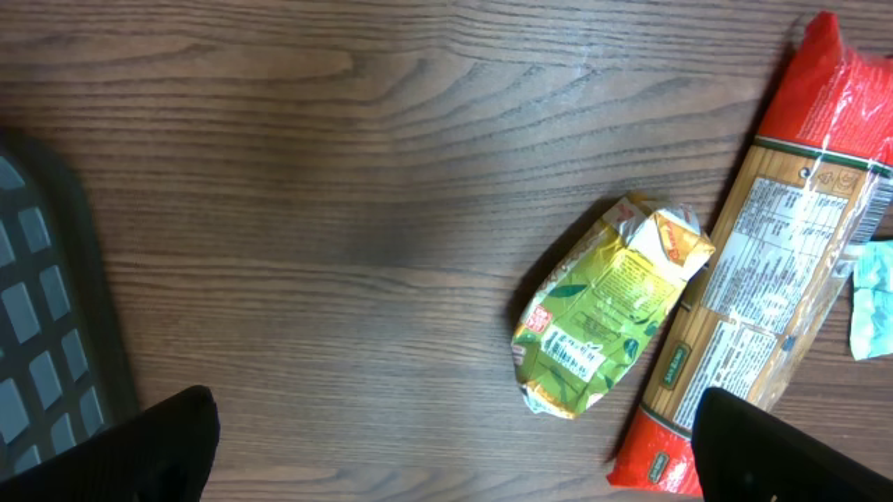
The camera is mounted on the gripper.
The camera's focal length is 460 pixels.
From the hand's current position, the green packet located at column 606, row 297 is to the right.
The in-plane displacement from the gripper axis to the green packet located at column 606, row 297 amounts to 85 millimeters to the right and 57 millimeters down.
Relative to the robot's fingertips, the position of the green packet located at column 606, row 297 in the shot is higher.
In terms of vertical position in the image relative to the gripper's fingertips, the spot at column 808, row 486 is further down.
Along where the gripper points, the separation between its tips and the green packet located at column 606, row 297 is 138 millimeters.
